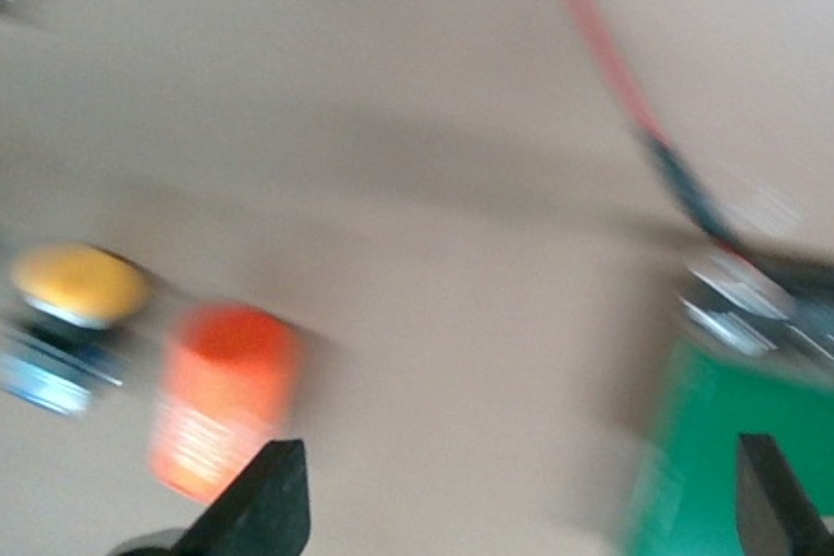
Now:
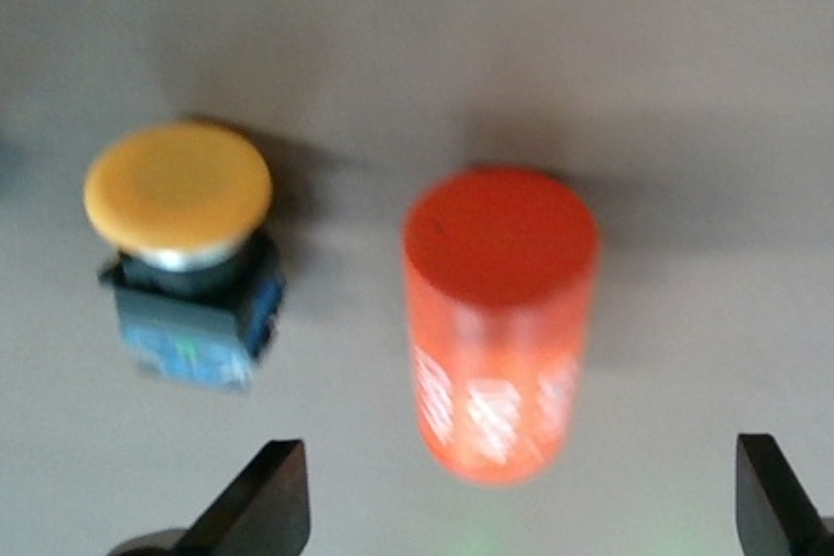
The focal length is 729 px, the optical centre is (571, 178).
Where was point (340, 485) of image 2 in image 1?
[97, 547]
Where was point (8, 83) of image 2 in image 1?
[15, 212]
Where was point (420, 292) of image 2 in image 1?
[188, 357]
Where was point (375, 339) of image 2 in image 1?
[162, 413]
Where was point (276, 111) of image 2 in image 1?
[150, 255]
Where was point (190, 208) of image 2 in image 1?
[86, 292]
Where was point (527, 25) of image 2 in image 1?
[282, 240]
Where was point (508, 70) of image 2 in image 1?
[271, 259]
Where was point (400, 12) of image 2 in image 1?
[225, 221]
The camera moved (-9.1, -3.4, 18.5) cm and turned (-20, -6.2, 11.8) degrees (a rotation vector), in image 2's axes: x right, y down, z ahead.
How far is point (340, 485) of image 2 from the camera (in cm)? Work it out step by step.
Match in image 1: (97, 547)
Lens distortion: small
With the camera's turn undone = (97, 547) rotated by (20, 6.2, -11.8) degrees = (294, 321)
Shift in y = 321 − 485 = -164 px
Pixels from centre = 321 − 178 = 143 px
Depth = (focal length × move down − pixels from centre × move ahead) / shift = (729 × (-3.4) − 143 × 18.5) / (-164) = (-2478.6 − 2645.5) / (-164) = -5124.1 / (-164) = 31.2 cm
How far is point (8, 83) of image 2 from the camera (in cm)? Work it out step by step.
Match in image 1: (15, 212)
Lens distortion: small
With the camera's turn undone = (15, 212) rotated by (20, 6.2, -11.8) degrees = (114, 62)
Shift in x = 114 − 8 = 106 px
Pixels from centre = 114 − 571 = -457 px
Depth = (focal length × move right − pixels from centre × move ahead) / shift = (729 × (-9.1) − (-457) × 18.5) / 106 = (-6633.9 − (-8454.5)) / 106 = 1820.6 / 106 = 17.2 cm
